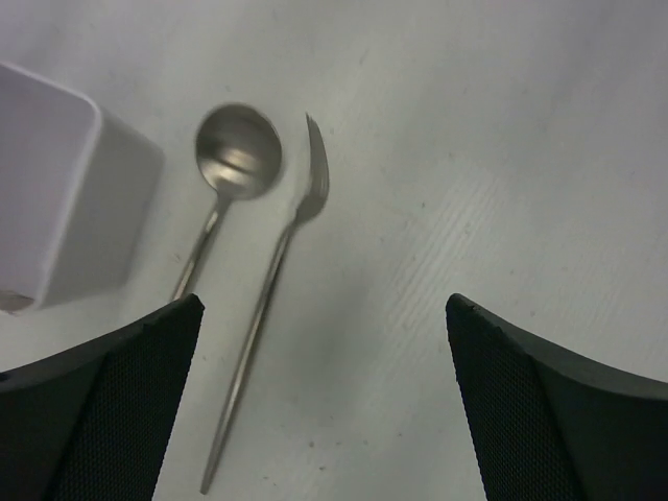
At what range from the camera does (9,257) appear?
0.184 meters

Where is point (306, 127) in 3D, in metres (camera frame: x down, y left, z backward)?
(-0.073, 0.020, -0.237)

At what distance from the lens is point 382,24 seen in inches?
9.38

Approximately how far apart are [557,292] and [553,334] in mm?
25

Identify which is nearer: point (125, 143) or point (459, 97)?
point (125, 143)

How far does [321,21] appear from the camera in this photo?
237 mm

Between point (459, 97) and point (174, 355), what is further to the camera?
point (459, 97)

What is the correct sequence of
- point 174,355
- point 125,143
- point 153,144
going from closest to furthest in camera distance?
point 174,355
point 125,143
point 153,144

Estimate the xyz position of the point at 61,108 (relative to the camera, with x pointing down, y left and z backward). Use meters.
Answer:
(-0.060, 0.115, -0.165)

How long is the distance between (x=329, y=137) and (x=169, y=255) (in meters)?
0.115

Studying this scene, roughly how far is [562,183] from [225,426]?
24.6 cm

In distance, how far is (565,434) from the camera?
73 millimetres

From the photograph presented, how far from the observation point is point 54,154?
0.176 metres

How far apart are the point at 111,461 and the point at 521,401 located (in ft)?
0.295

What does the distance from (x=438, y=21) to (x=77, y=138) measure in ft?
0.669

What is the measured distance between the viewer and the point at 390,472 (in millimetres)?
241

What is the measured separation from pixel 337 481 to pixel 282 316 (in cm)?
10.4

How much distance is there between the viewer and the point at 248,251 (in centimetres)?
23.6

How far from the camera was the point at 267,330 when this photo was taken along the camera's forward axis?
237mm

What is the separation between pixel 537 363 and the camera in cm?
8.3

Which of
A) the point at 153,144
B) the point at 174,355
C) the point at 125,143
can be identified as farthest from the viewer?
the point at 153,144

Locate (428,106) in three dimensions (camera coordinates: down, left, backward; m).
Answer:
(-0.087, -0.052, -0.240)
